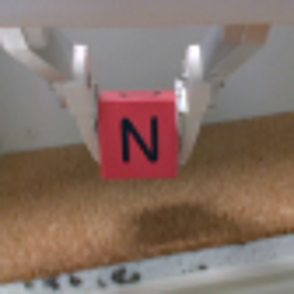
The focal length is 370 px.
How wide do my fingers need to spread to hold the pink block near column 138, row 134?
35 mm

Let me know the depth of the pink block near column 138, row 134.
168 mm

